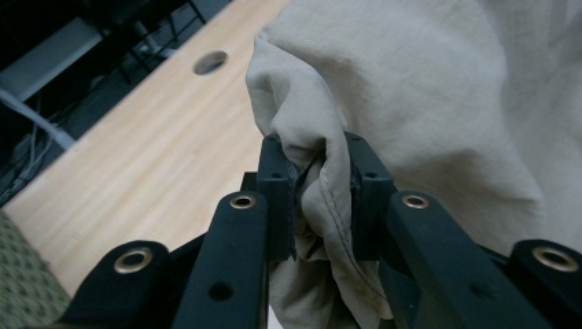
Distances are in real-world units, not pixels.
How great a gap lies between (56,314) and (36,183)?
8.36 inches

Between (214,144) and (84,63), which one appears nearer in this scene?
(214,144)

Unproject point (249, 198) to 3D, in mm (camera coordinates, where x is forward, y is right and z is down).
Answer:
(78, -11, 9)

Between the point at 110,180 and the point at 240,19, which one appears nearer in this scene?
the point at 110,180

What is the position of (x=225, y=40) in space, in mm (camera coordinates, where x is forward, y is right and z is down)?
(421, -93, -177)

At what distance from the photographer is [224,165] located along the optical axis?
28.0 centimetres

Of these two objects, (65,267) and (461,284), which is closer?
(461,284)

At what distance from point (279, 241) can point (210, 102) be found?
0.292m

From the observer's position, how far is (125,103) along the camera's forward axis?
0.399 metres

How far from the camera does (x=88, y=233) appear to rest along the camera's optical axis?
0.278 metres

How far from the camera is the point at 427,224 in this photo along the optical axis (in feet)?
0.217

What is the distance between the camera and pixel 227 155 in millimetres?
287

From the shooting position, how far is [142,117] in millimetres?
367

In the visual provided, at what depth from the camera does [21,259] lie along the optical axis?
25.0cm

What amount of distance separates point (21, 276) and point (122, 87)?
1825 mm

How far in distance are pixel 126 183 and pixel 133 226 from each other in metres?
0.059

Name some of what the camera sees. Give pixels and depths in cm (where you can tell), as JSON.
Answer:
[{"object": "basket", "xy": [21, 288], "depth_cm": 21.2}, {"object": "shorts", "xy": [424, 103]}]

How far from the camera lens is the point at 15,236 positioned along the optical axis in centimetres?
28.6
